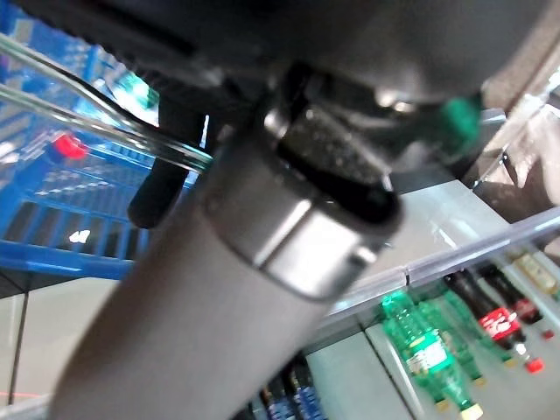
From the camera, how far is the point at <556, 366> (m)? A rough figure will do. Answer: Its depth is about 0.70m.
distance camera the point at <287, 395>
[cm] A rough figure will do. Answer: The camera is 58cm from the point at <287, 395>.
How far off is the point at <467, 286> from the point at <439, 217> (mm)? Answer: Estimated: 523mm.
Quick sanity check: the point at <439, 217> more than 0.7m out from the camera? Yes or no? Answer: Yes.
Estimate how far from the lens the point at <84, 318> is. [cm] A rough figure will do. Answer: 65cm or so.
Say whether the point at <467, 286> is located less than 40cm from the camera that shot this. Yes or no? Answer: No.
